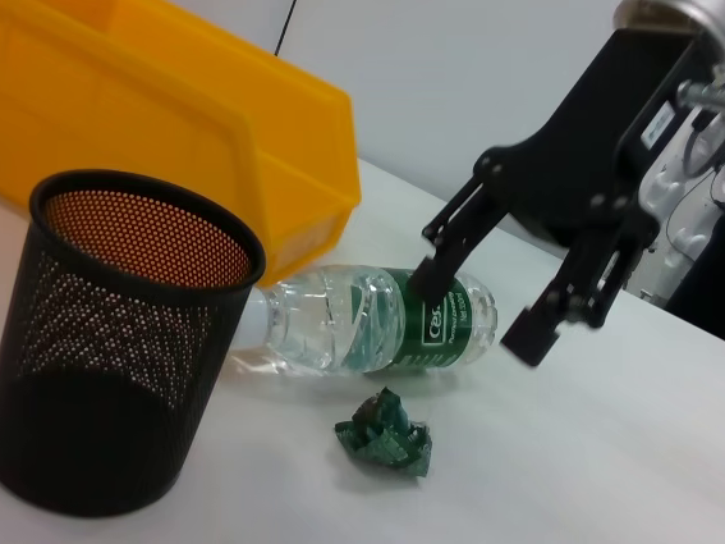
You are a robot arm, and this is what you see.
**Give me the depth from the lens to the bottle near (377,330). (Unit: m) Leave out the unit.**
0.42

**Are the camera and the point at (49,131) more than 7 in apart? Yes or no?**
Yes.

